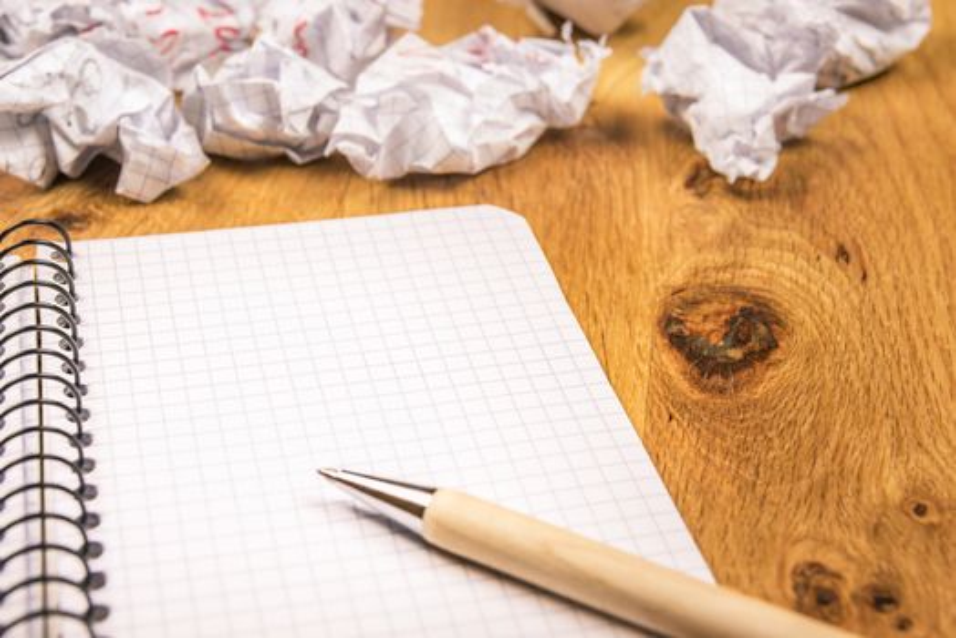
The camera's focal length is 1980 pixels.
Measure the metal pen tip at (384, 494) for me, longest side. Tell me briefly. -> Roughly 2.0 cm at its longest.
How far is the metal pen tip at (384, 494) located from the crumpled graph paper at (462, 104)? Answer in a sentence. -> They're about 13.7 cm apart.
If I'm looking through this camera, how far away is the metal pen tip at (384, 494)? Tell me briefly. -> Maybe 35.6 cm.
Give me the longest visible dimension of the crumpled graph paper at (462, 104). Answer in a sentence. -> That's around 6.5 cm.
